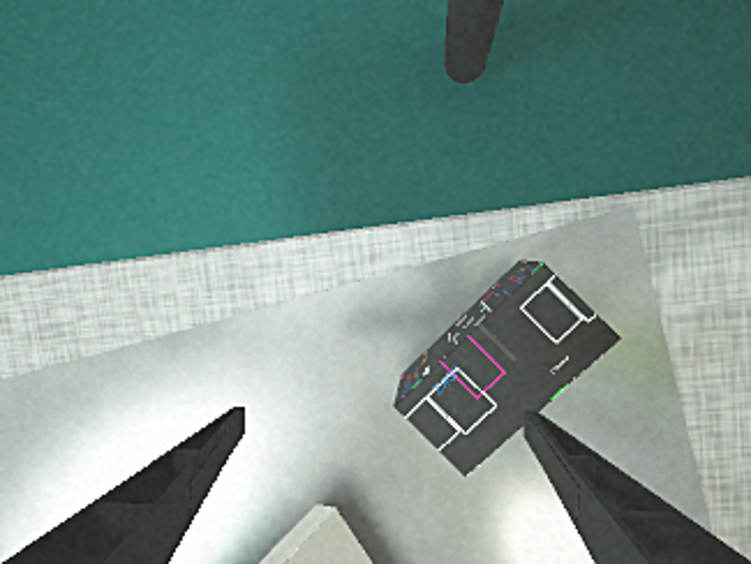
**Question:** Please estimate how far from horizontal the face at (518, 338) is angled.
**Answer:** 0 degrees

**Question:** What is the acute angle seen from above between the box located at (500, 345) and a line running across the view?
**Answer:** 46 degrees

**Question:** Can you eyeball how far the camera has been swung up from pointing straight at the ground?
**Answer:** 9 degrees

